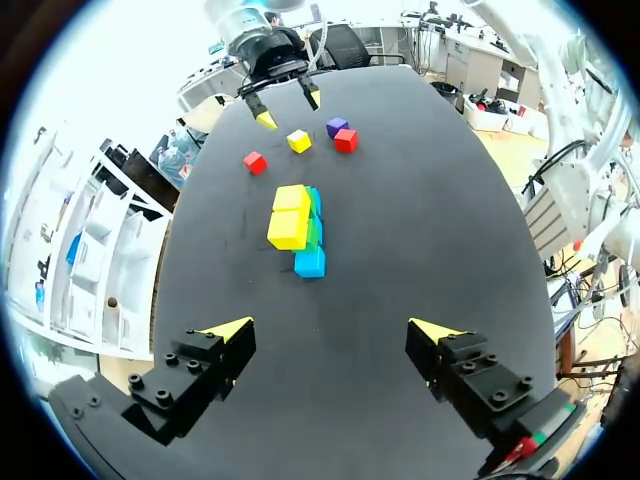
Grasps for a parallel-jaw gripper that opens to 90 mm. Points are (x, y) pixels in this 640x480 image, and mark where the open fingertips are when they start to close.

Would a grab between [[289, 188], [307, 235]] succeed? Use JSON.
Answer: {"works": false, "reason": "finger_hits_object"}

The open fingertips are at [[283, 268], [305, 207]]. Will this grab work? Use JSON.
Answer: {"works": false, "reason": "finger_hits_object"}

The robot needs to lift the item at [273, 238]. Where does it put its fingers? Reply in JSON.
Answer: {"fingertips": [[266, 231], [328, 215]]}

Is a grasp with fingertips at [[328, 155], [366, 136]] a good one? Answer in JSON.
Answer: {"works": true}

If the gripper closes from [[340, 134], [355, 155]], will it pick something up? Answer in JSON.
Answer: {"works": false, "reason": "blocked"}

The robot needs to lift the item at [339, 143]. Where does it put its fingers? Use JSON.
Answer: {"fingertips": [[327, 144], [367, 145]]}

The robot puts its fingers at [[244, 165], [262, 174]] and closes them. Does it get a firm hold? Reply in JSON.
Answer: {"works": true}

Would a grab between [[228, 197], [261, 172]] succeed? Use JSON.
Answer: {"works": false, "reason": "slips"}

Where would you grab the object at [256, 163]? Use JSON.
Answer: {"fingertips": [[241, 179], [274, 156]]}

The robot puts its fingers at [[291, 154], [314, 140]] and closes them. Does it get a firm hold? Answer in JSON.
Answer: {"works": true}

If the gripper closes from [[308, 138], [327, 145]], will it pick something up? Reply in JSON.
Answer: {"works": false, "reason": "finger_hits_object"}

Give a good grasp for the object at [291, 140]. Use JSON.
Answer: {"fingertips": [[289, 152], [310, 137]]}

